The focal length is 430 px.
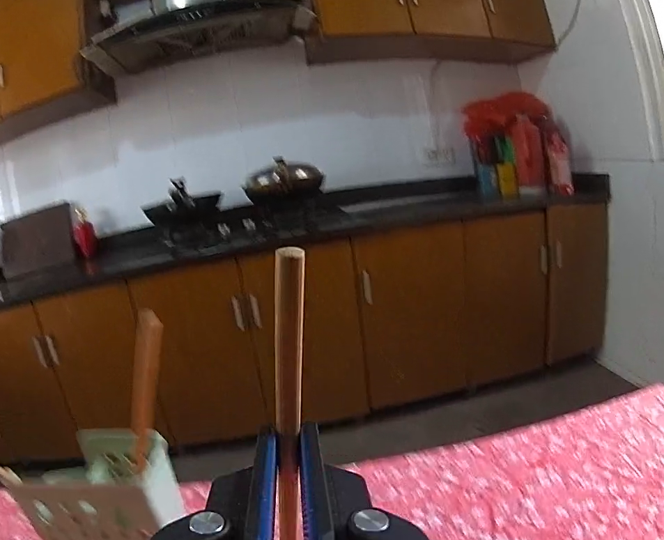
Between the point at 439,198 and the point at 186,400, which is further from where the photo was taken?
the point at 439,198

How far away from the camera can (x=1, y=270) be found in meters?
1.649

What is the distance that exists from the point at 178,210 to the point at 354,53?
1.021 metres

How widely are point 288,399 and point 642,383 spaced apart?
1.965 meters

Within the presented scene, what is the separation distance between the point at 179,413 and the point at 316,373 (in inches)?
20.53

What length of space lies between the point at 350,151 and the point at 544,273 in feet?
3.251

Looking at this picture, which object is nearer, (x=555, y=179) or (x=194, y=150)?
(x=555, y=179)

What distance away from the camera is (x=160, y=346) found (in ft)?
4.470

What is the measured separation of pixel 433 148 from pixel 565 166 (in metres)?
0.646

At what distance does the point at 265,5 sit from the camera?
4.404 ft

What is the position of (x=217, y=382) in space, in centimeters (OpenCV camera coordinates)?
(-39.8, 38.6, 142.3)

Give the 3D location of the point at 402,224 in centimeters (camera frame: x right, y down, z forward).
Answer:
(23.7, -15.5, 143.6)

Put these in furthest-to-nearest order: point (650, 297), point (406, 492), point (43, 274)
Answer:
point (43, 274) → point (650, 297) → point (406, 492)

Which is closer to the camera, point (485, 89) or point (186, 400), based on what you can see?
point (186, 400)

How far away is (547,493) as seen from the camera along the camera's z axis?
0.345 metres

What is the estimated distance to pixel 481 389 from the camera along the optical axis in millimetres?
1704

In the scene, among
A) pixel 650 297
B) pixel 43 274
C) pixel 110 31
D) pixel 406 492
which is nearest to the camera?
pixel 406 492

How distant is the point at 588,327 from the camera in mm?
1670

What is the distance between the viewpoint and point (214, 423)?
1.453m

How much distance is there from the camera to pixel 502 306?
5.128 ft

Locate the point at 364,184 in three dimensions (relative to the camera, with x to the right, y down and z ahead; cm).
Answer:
(15.0, -39.3, 195.9)

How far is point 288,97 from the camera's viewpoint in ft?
6.016

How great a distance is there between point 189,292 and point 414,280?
76.0 centimetres
